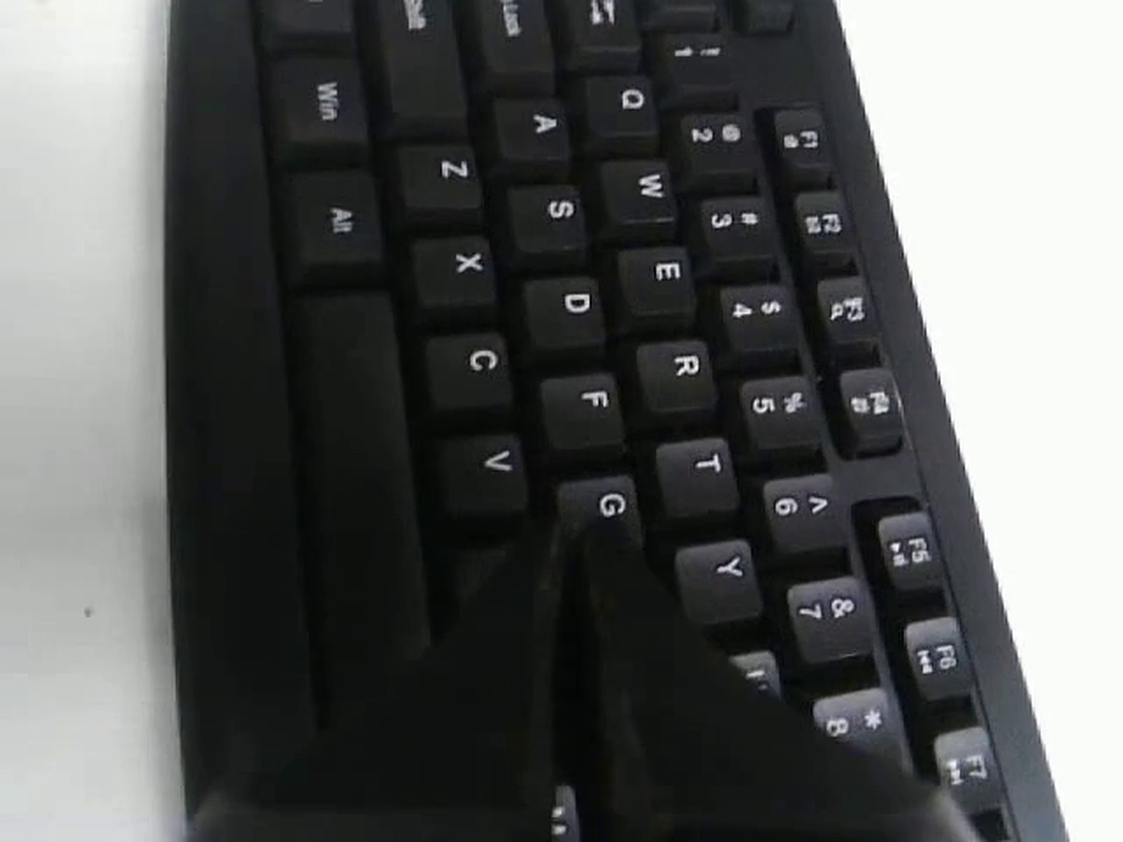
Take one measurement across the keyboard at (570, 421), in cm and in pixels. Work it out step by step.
Physical span ~ 14.6 cm
Edge pixels: (169, 421), (950, 421)
Span in the image = 950 - 169 = 781 px
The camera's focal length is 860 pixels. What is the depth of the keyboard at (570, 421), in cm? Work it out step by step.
Distance from the camera = focal length * physical span / span in the image = 860 * 14.6 / 781 = 16.1 cm
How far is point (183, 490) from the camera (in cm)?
14.5
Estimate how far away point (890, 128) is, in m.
0.210
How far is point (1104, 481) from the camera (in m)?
0.199
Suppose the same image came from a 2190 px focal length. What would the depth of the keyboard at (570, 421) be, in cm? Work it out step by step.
Distance from the camera = focal length * physical span / span in the image = 2190 * 14.6 / 781 = 40.9 cm
